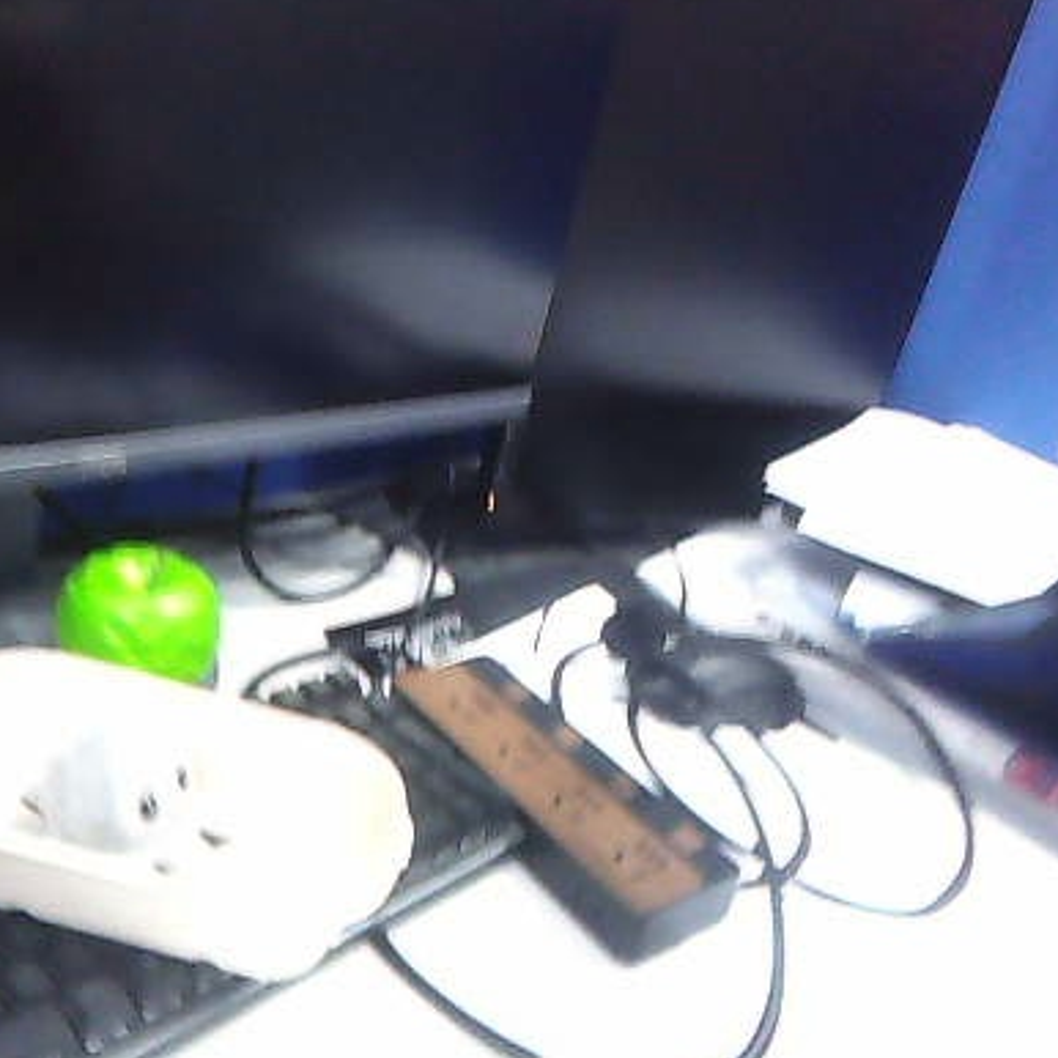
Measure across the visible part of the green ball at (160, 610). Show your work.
Physical size ≈ 7.6 cm
Edge pixels: (65, 585), (218, 626)
Size in the image = √((218 − 65)² + (626 − 585)²) = 158 px
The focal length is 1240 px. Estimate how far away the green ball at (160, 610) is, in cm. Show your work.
Distance from the camera = focal length × physical size / size in the image = 1240 × 7.6 / 158 = 59.6 cm
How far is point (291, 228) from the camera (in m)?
0.596
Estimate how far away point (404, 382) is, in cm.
70.1
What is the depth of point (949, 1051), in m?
0.540
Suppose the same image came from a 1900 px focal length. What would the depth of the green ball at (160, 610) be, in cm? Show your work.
Distance from the camera = focal length × physical size / size in the image = 1900 × 7.6 / 158 = 91.4 cm
